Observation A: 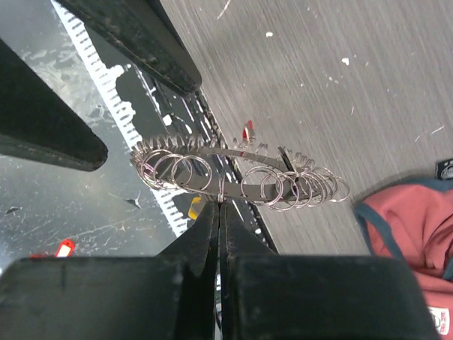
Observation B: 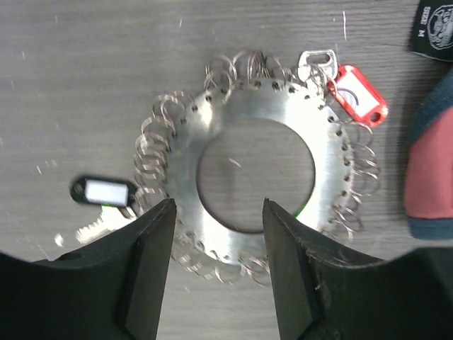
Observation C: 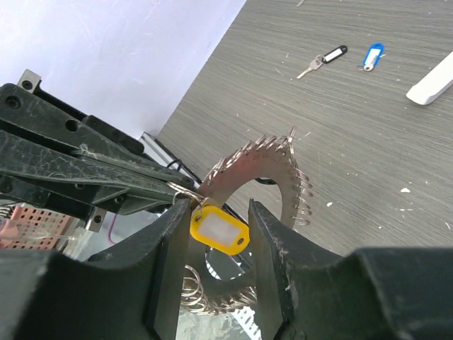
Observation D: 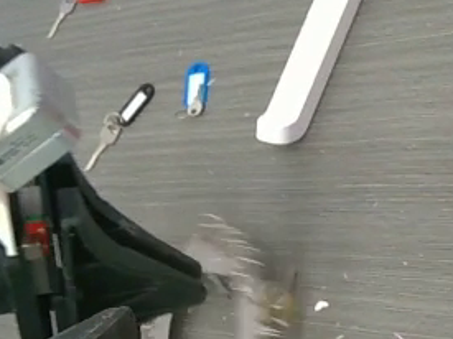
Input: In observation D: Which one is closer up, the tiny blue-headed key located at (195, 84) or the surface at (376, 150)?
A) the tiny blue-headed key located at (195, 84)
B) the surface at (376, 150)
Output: B
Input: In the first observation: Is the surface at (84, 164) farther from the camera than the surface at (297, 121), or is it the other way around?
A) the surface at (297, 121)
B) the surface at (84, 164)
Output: A
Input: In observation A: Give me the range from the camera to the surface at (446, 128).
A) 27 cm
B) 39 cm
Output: B
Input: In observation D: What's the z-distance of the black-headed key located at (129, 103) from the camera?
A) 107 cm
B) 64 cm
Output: B
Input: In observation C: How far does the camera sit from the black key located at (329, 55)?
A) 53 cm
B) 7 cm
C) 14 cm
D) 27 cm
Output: A
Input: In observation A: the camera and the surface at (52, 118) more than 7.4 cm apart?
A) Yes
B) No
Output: A
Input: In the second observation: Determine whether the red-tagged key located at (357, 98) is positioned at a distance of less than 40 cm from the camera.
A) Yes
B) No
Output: A
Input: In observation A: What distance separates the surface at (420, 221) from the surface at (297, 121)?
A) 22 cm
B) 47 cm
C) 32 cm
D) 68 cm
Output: A
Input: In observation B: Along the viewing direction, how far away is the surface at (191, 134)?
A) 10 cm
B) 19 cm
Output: B
